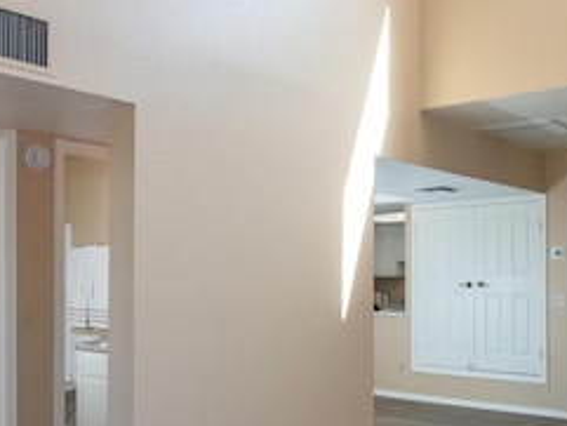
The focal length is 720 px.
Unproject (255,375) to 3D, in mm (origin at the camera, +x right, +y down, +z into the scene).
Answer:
(-149, 924, 4058)

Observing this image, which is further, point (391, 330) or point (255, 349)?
point (391, 330)

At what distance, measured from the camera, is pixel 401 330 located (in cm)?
819

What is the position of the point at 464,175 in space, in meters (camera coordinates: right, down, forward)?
(1.51, -0.30, 5.90)

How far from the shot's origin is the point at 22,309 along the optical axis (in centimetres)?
425

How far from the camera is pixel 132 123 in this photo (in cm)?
358

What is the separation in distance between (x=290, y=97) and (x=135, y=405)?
6.53ft

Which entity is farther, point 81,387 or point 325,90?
point 81,387

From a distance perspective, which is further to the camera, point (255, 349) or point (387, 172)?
point (387, 172)

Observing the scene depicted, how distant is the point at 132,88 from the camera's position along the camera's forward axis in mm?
3566

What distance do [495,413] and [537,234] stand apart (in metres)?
1.85

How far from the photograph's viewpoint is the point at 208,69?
154 inches

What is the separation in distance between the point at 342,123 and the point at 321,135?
227 millimetres

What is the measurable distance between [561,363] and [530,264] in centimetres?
102

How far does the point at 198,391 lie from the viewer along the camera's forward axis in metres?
3.76

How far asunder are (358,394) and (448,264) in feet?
11.1

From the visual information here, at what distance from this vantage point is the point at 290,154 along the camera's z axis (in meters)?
4.35

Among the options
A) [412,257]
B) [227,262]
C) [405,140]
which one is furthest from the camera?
[412,257]

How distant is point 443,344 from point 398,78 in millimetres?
3642

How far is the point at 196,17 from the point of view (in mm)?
3870

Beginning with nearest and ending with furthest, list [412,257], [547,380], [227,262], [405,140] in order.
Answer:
1. [227,262]
2. [405,140]
3. [547,380]
4. [412,257]

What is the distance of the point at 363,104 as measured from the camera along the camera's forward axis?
4.87m

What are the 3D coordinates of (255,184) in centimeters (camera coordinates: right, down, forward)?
(-15, -15, 413)
